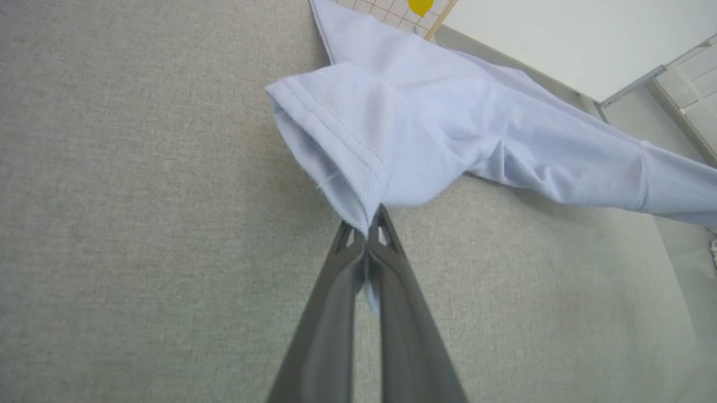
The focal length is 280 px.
Given the surface at column 215, row 335 and the surface at column 522, row 265, return the one farther from the camera.
The surface at column 522, row 265.
Given the surface at column 446, row 229 and the surface at column 259, row 192, return the one farther from the camera.
The surface at column 446, row 229.
Given the surface at column 81, row 170 and the surface at column 590, row 96, return the one farther from the camera.
The surface at column 590, row 96.
Give an estimate of the distance between the surface at column 522, row 265 and the surface at column 446, row 229.
Roughly 0.093 meters in a straight line.
Between the surface at column 590, row 96 and the surface at column 81, row 170, how far is it?
Just about 1.918 meters.
The surface at column 496, row 134 closer than 0.5 meters to the lens? Reply YES or NO.
YES
